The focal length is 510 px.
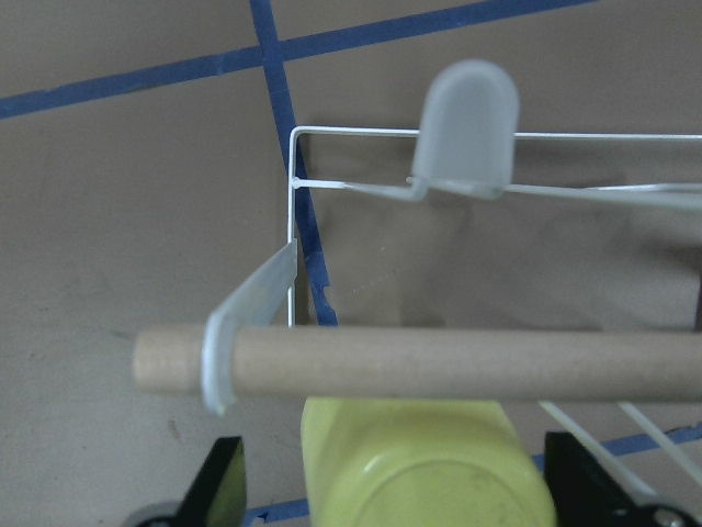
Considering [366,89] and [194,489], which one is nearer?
[194,489]

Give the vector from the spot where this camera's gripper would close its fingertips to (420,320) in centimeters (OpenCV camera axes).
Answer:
(2.4, -2.8, 11.0)

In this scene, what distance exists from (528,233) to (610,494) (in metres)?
0.171

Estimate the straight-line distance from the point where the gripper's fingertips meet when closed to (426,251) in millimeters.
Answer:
126

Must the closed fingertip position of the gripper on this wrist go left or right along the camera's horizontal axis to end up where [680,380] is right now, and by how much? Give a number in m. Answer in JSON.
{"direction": "right", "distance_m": 0.048}

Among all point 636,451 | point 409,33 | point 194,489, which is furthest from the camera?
point 636,451

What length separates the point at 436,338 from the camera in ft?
0.310

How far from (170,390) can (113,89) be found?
0.213 metres

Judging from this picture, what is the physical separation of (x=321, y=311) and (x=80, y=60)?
174 millimetres

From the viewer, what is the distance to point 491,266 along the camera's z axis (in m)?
0.267

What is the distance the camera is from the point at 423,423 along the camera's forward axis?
12.0 centimetres

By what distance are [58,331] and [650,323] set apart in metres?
0.314

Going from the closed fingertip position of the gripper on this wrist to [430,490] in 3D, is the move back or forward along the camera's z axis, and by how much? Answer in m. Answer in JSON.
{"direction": "back", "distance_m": 0.046}

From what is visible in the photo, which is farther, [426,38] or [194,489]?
[426,38]

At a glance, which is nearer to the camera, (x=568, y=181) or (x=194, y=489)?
(x=194, y=489)

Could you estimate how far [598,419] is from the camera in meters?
0.278

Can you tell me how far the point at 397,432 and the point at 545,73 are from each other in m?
0.211

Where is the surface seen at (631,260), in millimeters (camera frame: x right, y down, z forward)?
(146, -1, 268)

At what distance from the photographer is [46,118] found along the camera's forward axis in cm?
25.6

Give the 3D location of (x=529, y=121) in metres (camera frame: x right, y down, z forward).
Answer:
(0.089, -0.072, 0.259)

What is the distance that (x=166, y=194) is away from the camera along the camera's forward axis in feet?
0.858

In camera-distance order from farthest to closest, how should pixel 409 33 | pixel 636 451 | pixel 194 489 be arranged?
pixel 636 451 → pixel 409 33 → pixel 194 489

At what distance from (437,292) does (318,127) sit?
0.104 meters

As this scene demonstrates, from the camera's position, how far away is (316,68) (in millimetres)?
255

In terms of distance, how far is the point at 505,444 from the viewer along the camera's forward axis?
119 mm

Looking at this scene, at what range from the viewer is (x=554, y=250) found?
0.875ft

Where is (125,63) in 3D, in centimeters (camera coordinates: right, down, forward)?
(-11.3, -10.0, 25.4)
